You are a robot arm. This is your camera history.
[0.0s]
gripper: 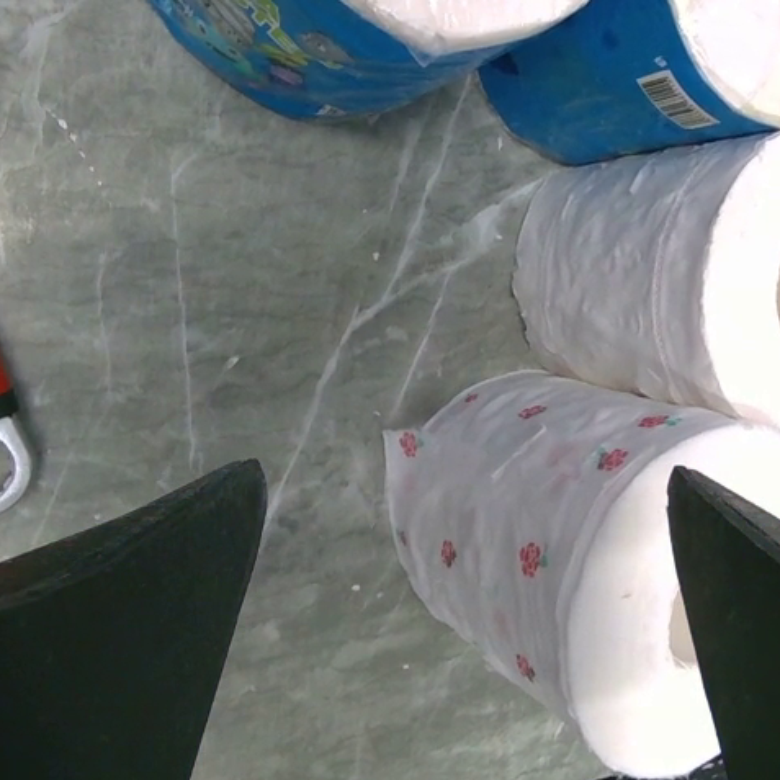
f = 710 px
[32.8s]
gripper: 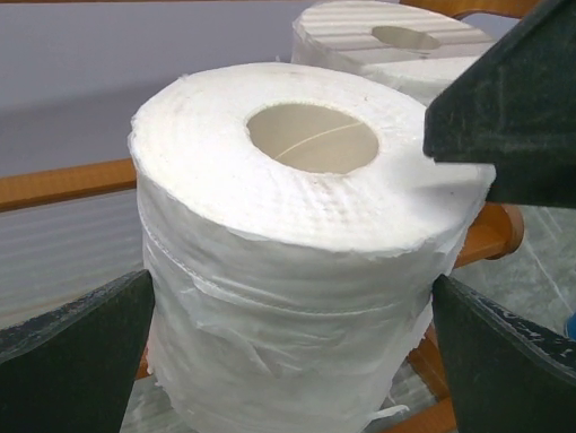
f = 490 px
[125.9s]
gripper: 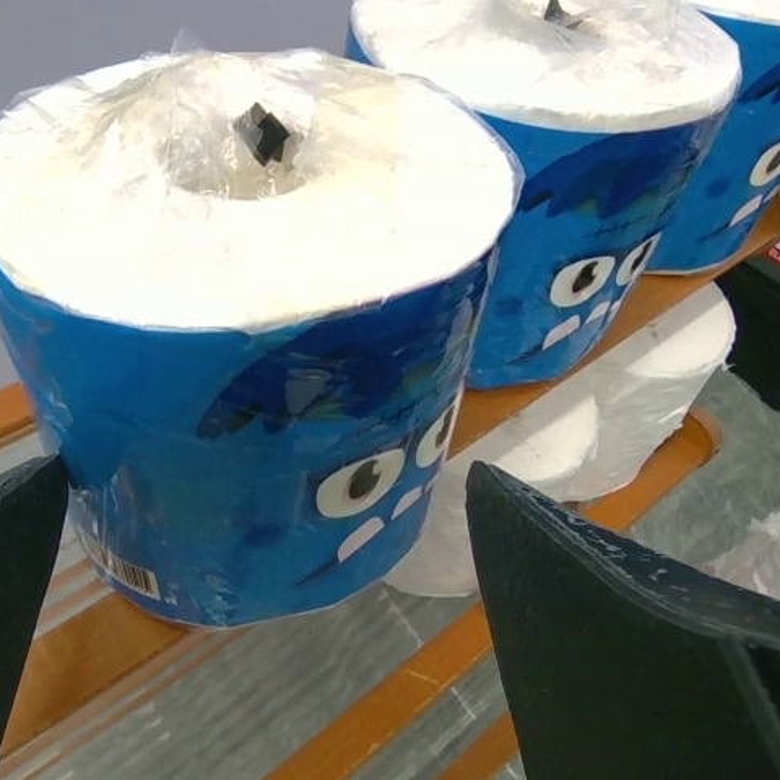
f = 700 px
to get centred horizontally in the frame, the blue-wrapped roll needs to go right.
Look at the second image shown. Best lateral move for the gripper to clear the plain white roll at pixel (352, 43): left.
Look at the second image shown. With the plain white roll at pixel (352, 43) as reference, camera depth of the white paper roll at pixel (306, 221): closer.
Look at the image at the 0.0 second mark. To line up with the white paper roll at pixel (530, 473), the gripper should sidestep right.
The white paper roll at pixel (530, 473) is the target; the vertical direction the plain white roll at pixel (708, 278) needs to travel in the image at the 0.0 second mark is down.
